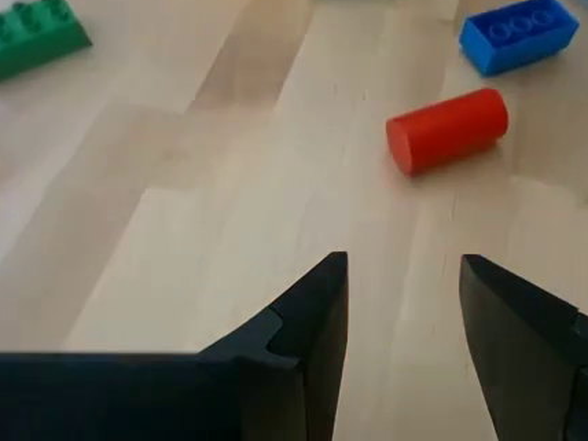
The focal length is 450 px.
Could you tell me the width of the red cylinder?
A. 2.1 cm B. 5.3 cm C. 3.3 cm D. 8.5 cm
C. 3.3 cm
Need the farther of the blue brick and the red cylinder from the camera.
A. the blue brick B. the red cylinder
A. the blue brick
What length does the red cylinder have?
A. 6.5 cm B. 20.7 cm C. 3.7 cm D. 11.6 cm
A. 6.5 cm
